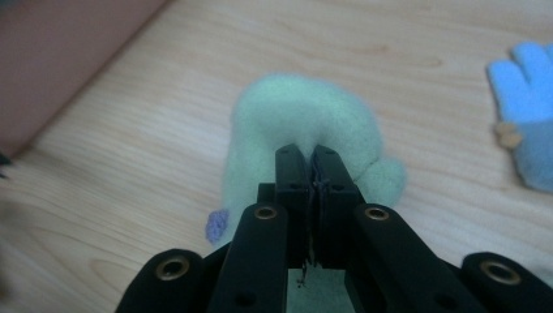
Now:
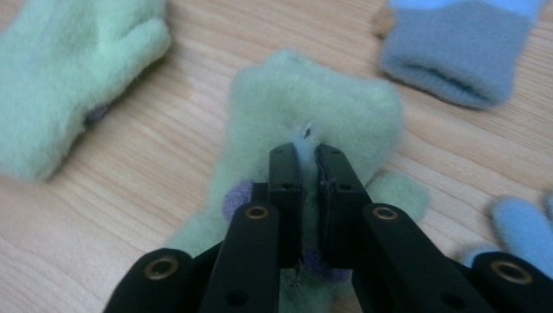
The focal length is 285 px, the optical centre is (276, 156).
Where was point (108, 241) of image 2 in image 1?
out of view
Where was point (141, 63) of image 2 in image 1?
hidden
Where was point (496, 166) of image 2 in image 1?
out of view
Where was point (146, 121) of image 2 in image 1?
hidden
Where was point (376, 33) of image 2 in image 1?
[499, 143]
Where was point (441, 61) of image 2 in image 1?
out of view
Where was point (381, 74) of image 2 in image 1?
[518, 183]
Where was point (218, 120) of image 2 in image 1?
hidden
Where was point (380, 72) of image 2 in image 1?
[516, 181]
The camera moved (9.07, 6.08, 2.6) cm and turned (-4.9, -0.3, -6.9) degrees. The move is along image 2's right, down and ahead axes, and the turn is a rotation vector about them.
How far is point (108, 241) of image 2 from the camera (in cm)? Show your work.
In image 1: out of view, so can't triangulate
Estimated depth ≈ 11.2 cm
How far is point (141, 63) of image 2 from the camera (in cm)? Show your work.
In image 1: hidden, so can't triangulate
Estimated depth ≈ 12.5 cm
